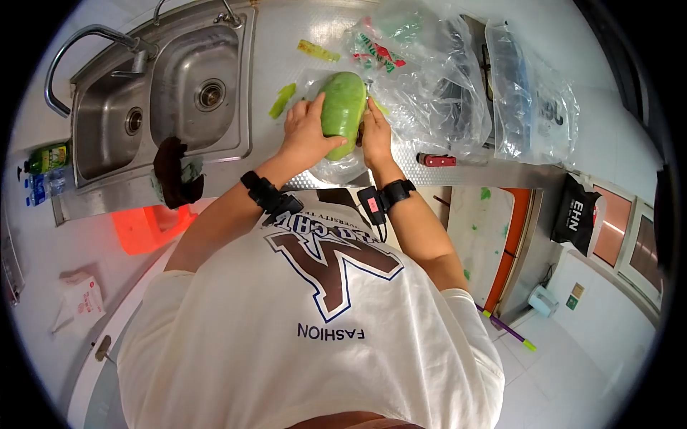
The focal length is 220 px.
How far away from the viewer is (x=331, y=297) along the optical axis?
0.205m

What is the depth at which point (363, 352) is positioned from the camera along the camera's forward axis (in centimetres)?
17.0

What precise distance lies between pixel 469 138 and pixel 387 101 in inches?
8.21

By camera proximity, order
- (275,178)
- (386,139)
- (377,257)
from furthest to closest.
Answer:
(386,139)
(275,178)
(377,257)

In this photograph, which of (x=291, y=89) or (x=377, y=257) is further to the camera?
(x=291, y=89)

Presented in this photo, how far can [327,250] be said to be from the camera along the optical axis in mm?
249

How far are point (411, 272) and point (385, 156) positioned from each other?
0.722 ft

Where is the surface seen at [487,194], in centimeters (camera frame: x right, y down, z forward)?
(75.7, -14.0, 91.4)

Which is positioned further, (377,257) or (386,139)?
(386,139)

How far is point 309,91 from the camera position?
0.397m

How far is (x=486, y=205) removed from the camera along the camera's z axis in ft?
3.064

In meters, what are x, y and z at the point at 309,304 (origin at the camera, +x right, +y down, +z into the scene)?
(-0.026, 0.075, 0.191)

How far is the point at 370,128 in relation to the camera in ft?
1.242

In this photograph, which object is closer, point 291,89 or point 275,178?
point 275,178

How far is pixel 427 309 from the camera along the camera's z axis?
0.209m

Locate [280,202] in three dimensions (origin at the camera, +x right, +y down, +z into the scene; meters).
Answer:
(-0.088, -0.031, 0.329)

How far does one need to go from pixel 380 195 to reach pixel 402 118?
24.0 cm

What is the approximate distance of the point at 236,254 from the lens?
219 mm

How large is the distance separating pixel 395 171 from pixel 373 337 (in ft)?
0.911

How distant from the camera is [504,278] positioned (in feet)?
2.980

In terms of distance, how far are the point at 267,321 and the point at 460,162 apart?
0.609 metres

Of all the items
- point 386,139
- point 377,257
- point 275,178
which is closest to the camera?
point 377,257

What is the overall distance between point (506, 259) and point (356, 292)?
3.544 ft
